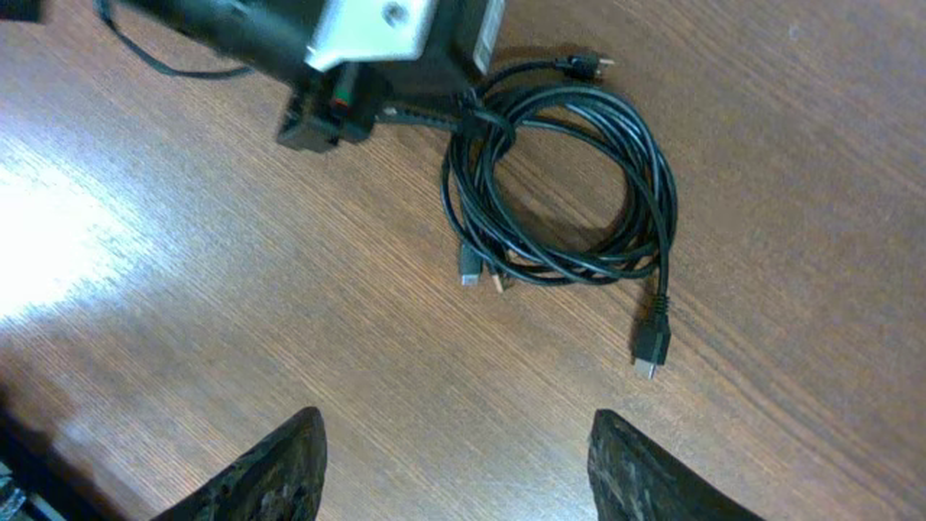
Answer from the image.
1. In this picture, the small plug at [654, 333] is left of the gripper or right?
The small plug at [654, 333]? right.
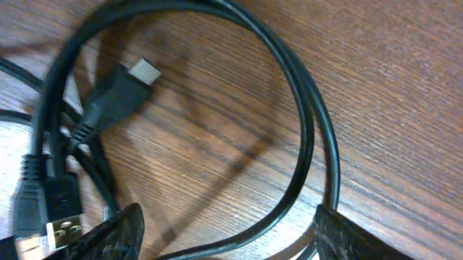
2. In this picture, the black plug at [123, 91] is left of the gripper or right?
The black plug at [123, 91]? left.
